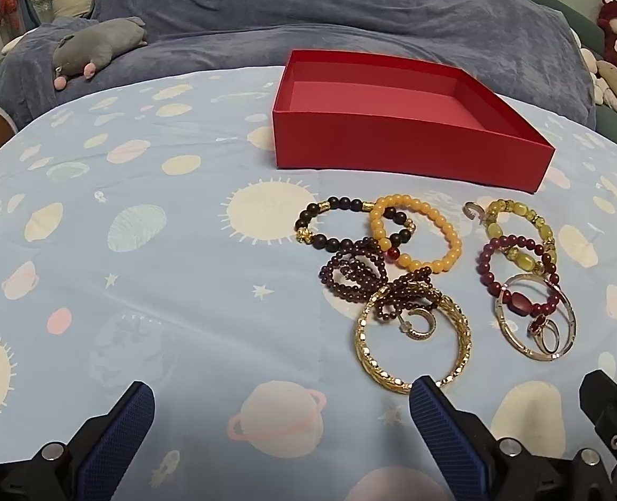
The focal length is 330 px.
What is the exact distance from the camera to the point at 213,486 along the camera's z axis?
3.93 inches

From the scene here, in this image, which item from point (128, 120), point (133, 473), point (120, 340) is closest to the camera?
point (133, 473)

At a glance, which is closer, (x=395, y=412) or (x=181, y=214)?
(x=395, y=412)

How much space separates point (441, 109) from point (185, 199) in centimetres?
33.1

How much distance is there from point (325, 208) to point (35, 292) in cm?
20.9

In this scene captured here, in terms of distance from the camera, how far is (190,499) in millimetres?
95

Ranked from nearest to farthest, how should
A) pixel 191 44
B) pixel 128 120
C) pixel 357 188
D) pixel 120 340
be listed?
1. pixel 120 340
2. pixel 357 188
3. pixel 128 120
4. pixel 191 44

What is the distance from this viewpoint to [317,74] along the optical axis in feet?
1.330

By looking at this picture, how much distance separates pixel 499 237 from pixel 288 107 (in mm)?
234

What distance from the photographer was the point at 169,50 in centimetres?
86.4

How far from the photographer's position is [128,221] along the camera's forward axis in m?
0.210

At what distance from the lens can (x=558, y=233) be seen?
217 mm

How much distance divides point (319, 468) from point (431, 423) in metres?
0.050

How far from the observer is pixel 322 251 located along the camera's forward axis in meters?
0.192

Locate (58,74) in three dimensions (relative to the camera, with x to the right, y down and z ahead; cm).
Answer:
(-85.6, -67.1, 78.0)

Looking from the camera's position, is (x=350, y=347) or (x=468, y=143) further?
(x=468, y=143)

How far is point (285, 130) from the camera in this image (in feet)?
0.746

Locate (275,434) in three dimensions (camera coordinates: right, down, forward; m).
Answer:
(-0.012, 0.075, 0.118)

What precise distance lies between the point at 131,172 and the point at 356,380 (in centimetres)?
25.3

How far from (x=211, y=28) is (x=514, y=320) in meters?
1.448

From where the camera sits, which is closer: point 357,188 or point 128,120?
point 357,188

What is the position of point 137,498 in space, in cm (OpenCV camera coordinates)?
(-6.9, 10.1, 9.1)

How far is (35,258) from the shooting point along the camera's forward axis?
0.608 feet
